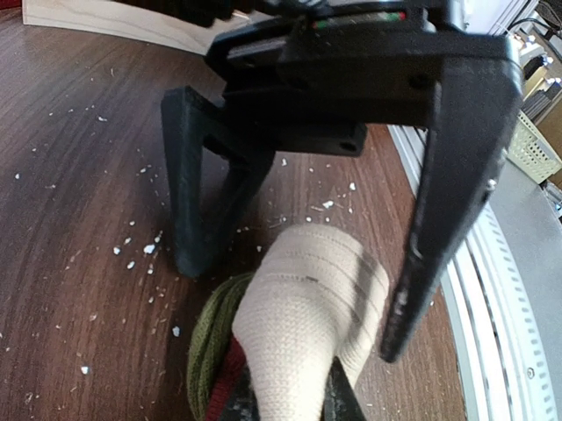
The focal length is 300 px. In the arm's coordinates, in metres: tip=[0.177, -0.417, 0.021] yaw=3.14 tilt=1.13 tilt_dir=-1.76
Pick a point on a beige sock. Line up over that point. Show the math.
Beige sock: at (313, 303)
Where the gripper would land: (291, 369)
Error right in the picture ≈ -0.003 m
Error up in the picture ≈ 0.016 m
Picture right, in the arm's axes = (cos(yaw), sin(yaw)) = (cos(3.14), sin(3.14)) = (-1.000, 0.002)
Picture up, in the arm's axes = (-sin(yaw), cos(yaw)) = (-0.002, -1.000)
Move = error right × picture right + error up × picture up = -0.003 × (-1.000, 0.002) + 0.016 × (-0.002, -1.000) = (0.003, -0.016) m
Target = tip + move = (0.177, -0.417) + (0.003, -0.016) = (0.180, -0.433) m
Length of the move = √(0.003² + (-0.016)²) = 0.016 m
Lined up to begin with (within 0.02 m)? 0.016 < 0.02, so yes
